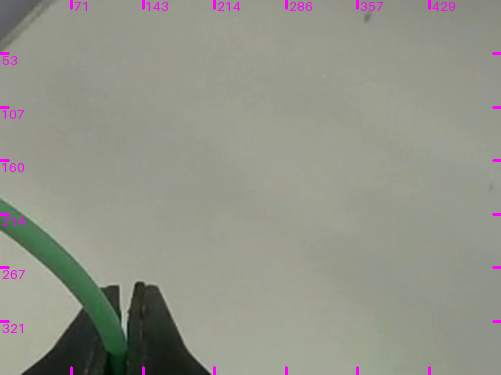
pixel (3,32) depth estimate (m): 0.73
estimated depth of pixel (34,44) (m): 0.64
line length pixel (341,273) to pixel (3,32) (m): 0.48
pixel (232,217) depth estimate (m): 0.46
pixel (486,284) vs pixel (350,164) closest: pixel (486,284)
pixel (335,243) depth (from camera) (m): 0.42
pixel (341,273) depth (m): 0.41
